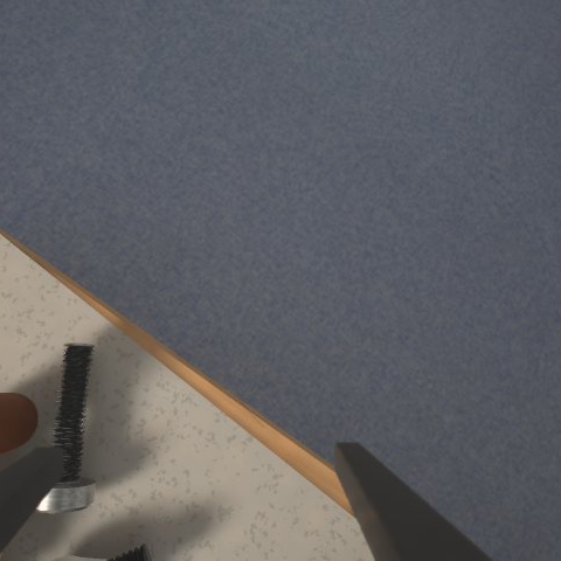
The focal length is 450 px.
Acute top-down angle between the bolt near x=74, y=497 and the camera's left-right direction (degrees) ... 89
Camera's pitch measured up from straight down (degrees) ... 20
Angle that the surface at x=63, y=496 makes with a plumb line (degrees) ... 77
